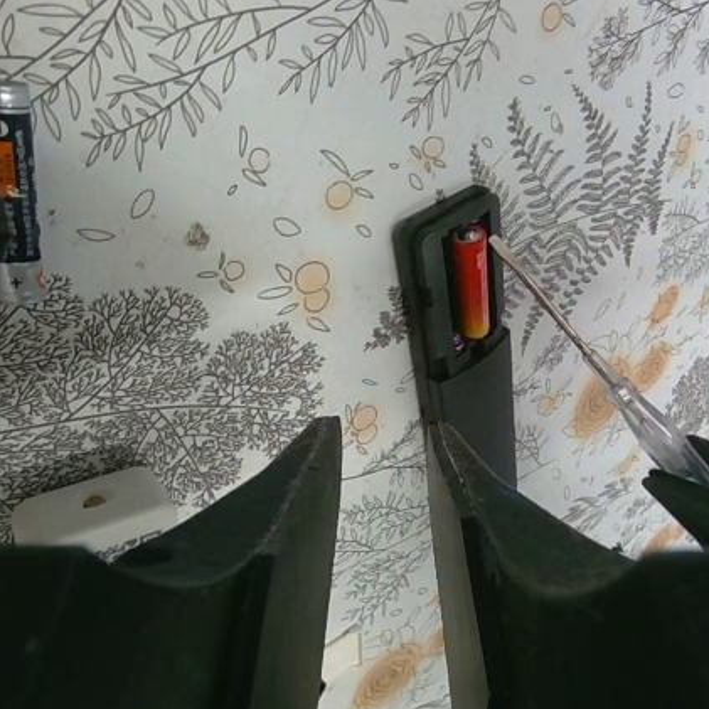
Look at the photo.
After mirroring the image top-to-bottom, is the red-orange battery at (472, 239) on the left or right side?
right

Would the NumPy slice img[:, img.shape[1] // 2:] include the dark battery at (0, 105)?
no

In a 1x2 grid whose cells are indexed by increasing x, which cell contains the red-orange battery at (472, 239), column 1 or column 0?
column 1

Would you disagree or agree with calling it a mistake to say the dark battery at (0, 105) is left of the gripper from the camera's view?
disagree

